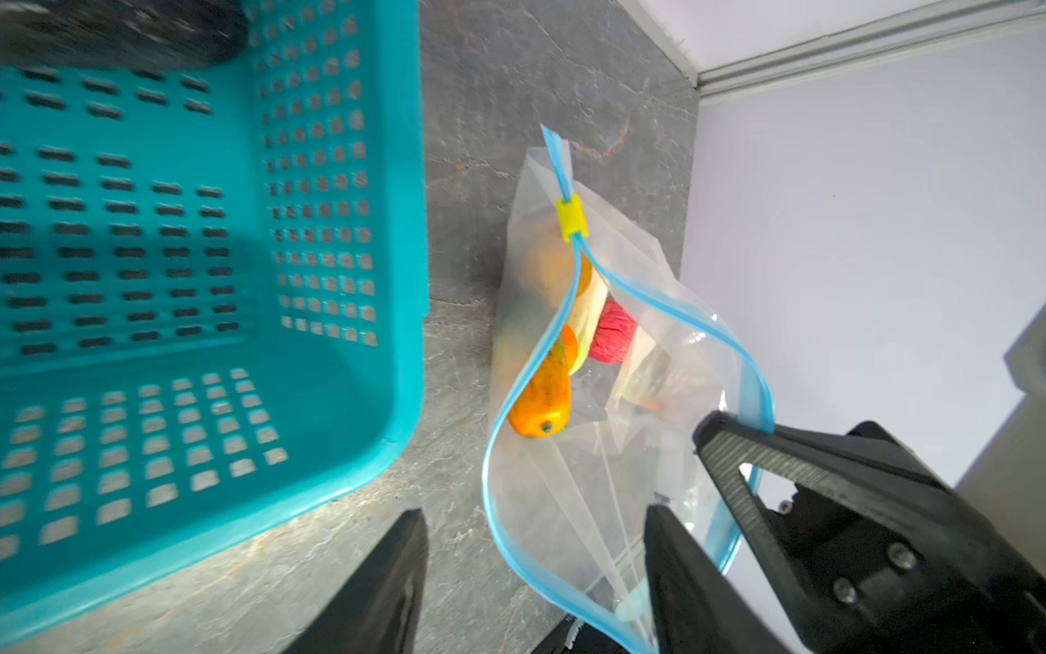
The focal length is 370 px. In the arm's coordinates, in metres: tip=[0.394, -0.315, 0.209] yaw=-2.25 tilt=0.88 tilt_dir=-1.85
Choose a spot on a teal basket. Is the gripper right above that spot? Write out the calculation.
Teal basket: pixel (363, 396)
Where the gripper would land: (363, 427)
Offset right in the picture ≈ 0.006 m
Offset up in the picture ≈ 0.009 m
Picture right, in the arm's axes = (cos(yaw), sin(yaw)) = (cos(-2.25), sin(-2.25)) = (-0.628, -0.778)
Picture up, in the arm's axes = (-sin(yaw), cos(yaw)) = (0.778, -0.628)
Move = offset right × picture right + offset up × picture up = 0.006 × (-0.628, -0.778) + 0.009 × (0.778, -0.628) = (0.003, -0.010) m
New position = tip + move = (0.394, -0.315) + (0.003, -0.010) = (0.397, -0.325) m
Distance to move = √(0.003² + (-0.010)²) = 0.010 m
Lined up (within 0.02 m)? 0.010 < 0.02, so yes
